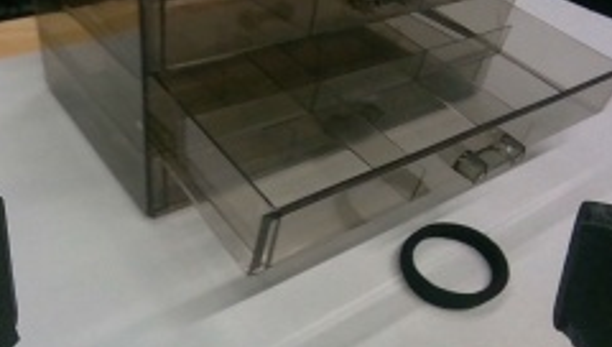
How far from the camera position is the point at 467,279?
0.813ft

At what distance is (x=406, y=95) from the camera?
31.0cm

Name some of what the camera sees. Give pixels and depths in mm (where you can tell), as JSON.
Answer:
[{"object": "smoked-plastic drawer box", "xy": [228, 8], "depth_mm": 209}, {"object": "black ring", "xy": [455, 269]}]

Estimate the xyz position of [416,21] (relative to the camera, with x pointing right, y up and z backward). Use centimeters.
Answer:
(5.4, 7.5, -28.8)

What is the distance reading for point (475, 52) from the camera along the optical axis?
332 millimetres

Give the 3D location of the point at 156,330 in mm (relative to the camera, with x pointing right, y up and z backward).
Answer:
(-56, -59, -200)

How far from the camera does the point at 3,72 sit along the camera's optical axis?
1.046 ft

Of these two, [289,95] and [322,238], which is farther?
[289,95]

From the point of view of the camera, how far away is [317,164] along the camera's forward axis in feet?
0.956

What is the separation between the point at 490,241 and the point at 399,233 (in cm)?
4.0

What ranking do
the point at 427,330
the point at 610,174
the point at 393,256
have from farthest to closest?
1. the point at 610,174
2. the point at 393,256
3. the point at 427,330

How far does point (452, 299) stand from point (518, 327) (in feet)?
0.094

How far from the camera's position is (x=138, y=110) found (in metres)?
0.212

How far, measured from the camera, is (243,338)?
0.204 metres

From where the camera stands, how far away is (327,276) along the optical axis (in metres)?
0.236

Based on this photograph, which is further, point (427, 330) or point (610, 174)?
point (610, 174)

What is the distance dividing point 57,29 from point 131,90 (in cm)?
8.6

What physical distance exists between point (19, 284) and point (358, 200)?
0.136 m
